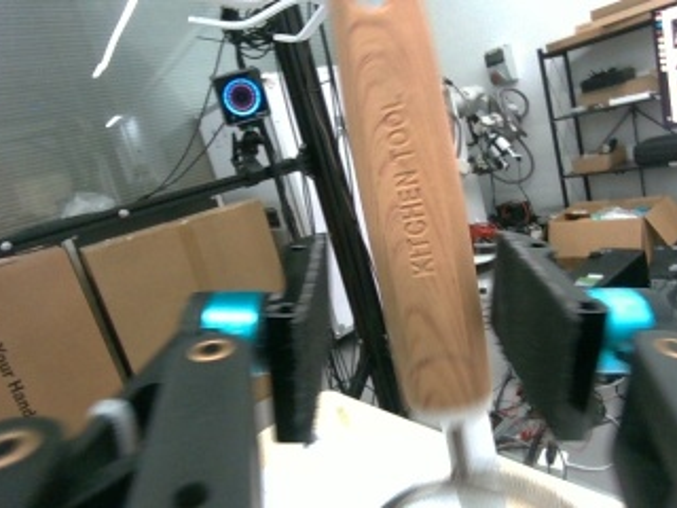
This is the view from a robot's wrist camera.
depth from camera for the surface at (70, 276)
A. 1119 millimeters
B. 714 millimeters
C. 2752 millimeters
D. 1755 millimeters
D.
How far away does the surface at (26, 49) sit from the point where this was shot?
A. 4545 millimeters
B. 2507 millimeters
B.
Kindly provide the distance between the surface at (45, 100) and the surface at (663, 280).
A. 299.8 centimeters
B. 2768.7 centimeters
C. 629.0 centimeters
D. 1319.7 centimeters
A.
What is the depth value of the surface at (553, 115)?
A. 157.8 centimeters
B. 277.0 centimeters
B.
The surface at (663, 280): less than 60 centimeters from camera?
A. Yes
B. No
B.
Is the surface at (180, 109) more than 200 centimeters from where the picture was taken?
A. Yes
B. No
A.
